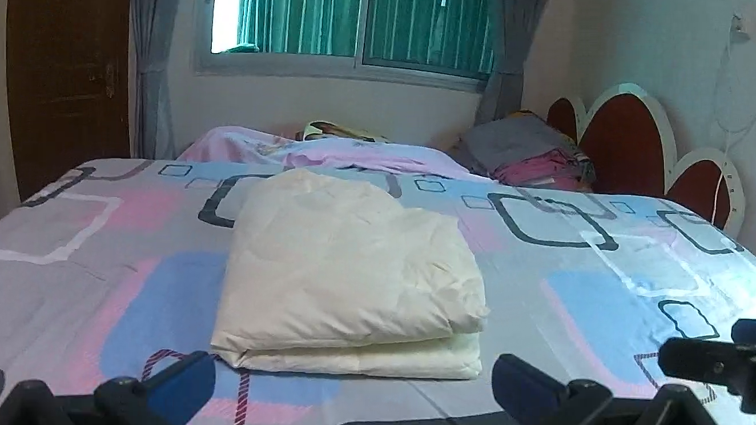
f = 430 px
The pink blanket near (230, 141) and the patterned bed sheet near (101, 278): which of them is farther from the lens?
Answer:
The pink blanket, I'd say.
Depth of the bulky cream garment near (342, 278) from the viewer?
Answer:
39.7 cm.
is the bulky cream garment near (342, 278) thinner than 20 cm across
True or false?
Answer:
False.
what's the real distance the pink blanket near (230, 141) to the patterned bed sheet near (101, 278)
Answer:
It's about 101.2 cm.
